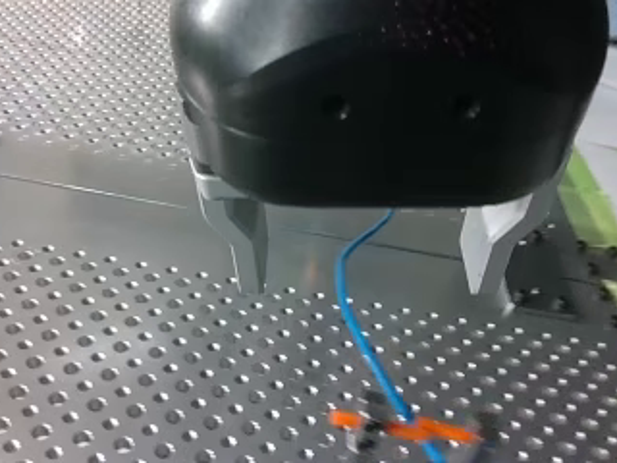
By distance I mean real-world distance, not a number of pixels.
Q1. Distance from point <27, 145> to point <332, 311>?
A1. 285 mm

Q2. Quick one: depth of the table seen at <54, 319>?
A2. 346 mm

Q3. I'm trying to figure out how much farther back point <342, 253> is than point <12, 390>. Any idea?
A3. 130 mm

